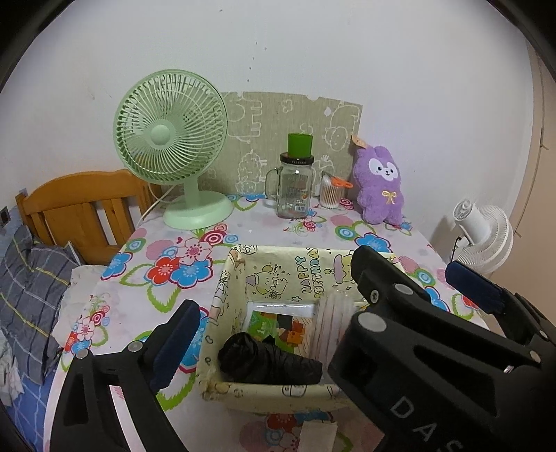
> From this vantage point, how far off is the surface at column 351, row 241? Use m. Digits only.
0.421
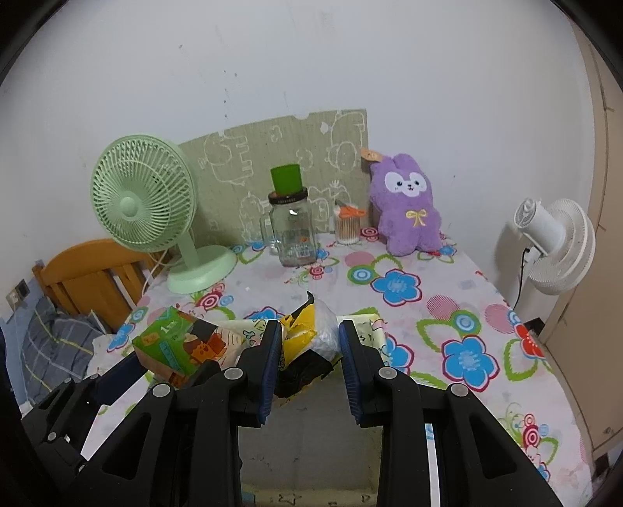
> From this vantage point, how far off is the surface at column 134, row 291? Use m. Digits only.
0.625
